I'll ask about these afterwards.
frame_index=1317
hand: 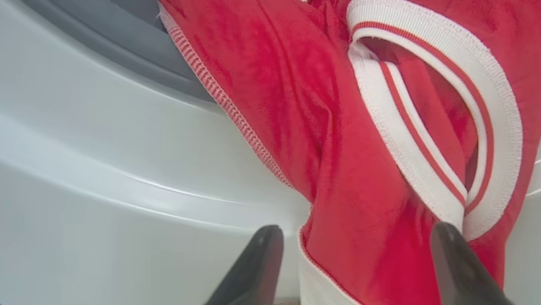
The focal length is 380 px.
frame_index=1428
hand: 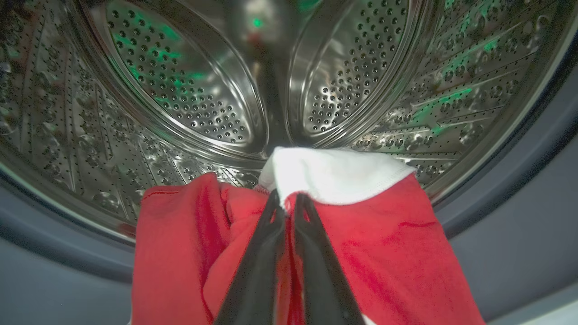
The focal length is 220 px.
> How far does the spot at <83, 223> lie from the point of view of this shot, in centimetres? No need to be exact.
Roughly 16 cm from the viewpoint.
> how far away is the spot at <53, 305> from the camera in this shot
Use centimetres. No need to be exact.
That's 12 cm.
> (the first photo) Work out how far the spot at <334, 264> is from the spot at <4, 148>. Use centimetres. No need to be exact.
It's about 19 cm.
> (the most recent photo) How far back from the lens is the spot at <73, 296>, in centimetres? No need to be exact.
I'd say 13 cm.
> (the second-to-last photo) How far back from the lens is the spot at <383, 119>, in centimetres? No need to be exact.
Estimated at 17 cm.
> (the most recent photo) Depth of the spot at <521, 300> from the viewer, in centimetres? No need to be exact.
Close to 10 cm.
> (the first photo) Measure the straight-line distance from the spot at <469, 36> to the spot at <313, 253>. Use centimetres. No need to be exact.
Best guess: 14 cm.
